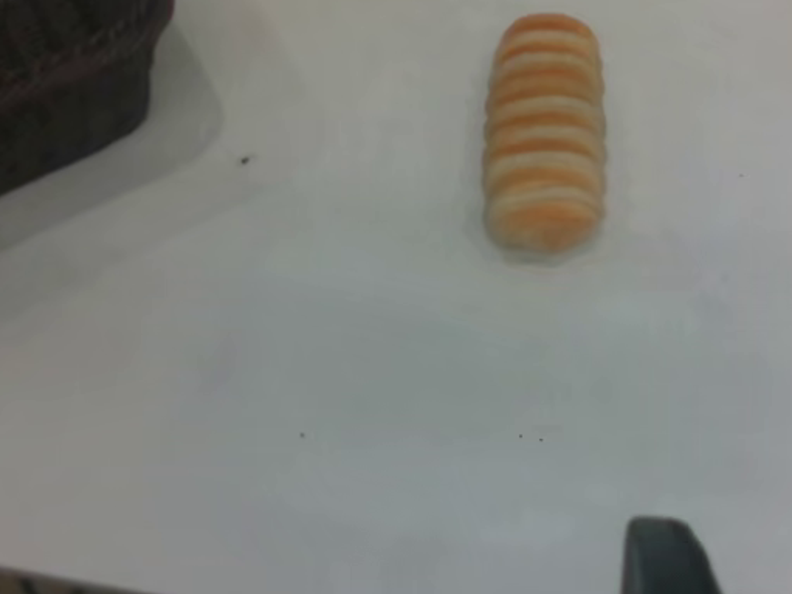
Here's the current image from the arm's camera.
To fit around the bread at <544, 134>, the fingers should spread 6.3cm.
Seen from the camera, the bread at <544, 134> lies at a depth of 47.8cm.
